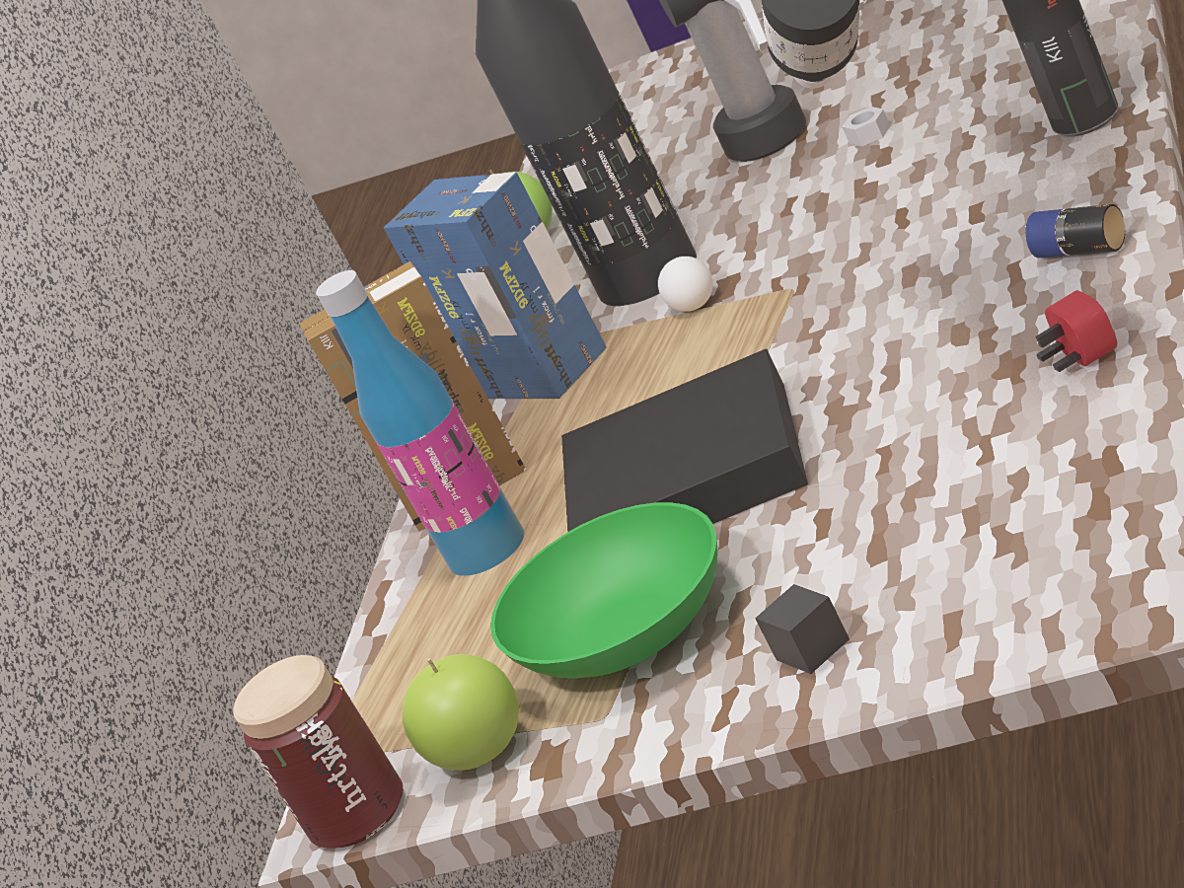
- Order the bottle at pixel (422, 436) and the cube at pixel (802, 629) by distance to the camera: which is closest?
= cube
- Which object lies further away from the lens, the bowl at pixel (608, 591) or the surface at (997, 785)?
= surface at (997, 785)
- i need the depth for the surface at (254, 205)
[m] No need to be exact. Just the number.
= 2.4
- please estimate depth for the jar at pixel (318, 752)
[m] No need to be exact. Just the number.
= 1.4
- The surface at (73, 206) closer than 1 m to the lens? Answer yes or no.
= no
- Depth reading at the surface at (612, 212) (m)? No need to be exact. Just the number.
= 1.9
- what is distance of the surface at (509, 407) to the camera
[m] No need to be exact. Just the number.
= 1.9
